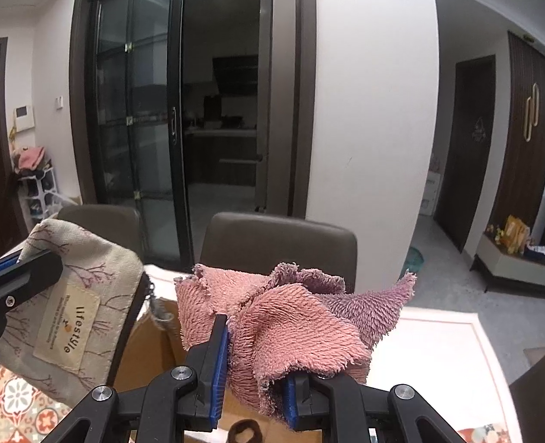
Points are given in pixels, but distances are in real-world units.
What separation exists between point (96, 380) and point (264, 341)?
8.7cm

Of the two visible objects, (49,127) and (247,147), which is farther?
(247,147)

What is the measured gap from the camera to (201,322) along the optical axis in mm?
118

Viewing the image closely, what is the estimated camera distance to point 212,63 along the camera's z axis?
2987 millimetres

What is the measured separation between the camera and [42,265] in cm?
8.8

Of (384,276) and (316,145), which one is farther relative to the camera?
(384,276)

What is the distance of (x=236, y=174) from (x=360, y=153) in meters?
2.352

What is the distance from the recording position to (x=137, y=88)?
4.325ft

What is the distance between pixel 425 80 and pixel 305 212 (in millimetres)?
917

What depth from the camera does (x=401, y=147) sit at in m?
1.120

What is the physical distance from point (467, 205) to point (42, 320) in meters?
3.079

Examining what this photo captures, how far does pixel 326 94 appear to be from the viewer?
1101 mm

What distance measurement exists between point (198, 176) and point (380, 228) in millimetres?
2701

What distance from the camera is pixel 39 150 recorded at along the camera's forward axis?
136.6 centimetres

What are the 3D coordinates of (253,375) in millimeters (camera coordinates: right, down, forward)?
(-7, 60, 91)

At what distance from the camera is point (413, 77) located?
0.973 m

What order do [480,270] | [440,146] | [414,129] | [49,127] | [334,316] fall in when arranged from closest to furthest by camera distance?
[334,316] < [414,129] < [49,127] < [480,270] < [440,146]

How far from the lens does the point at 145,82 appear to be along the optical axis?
1.299 metres

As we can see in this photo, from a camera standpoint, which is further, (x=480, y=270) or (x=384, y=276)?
(x=480, y=270)

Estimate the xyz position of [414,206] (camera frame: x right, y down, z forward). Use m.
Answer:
(0.717, -0.093, 1.212)

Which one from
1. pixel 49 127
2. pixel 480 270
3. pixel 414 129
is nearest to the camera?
pixel 414 129

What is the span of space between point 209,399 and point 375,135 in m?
1.261

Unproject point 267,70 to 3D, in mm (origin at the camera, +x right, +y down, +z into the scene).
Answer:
(-14, -839, 1310)
